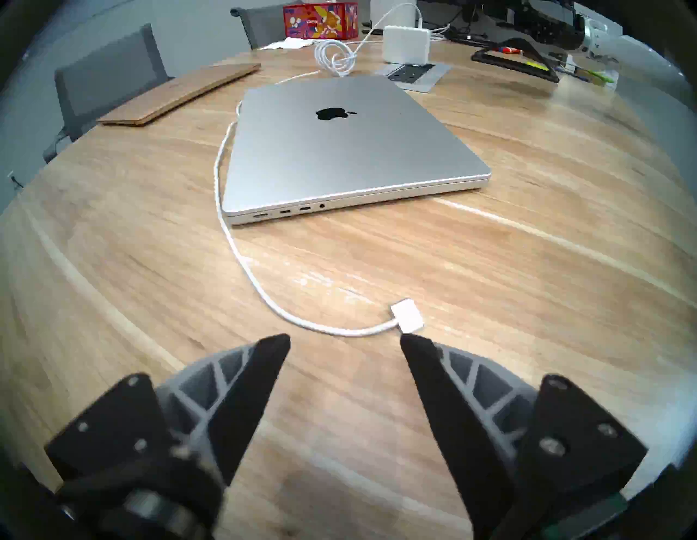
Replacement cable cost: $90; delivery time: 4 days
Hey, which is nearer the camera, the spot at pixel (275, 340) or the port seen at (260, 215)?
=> the spot at pixel (275, 340)
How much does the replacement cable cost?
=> $90
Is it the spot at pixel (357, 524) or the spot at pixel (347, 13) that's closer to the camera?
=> the spot at pixel (357, 524)
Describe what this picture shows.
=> A closed laptop sits on a wooden table with a white charging cable lying beside it, a gripper's two jaws in the foreground, and chairs and other items in the background.
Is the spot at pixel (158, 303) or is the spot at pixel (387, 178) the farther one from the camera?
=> the spot at pixel (387, 178)
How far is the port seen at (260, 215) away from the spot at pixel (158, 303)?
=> 9.1 centimeters
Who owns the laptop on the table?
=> The photo can't show who owns it.
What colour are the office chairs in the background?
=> Dark grey
